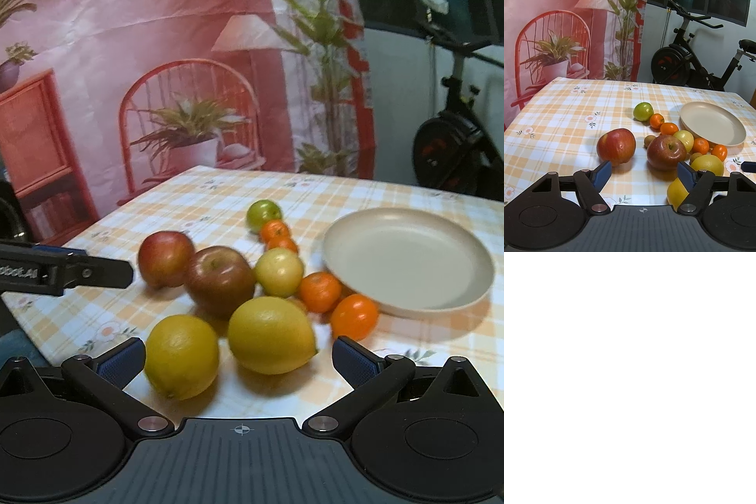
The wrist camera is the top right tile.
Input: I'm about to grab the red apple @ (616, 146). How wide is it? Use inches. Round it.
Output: Approximately 3 inches.
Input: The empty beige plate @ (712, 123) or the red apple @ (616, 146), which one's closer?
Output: The red apple.
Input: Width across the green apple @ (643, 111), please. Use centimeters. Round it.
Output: I'd put it at 4 centimeters.
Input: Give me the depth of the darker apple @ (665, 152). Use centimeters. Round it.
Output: Roughly 23 centimeters from the viewpoint.
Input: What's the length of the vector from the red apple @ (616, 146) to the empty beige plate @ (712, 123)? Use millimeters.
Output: About 283 millimeters.
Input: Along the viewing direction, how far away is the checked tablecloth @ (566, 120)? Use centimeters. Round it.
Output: Its depth is about 34 centimeters.
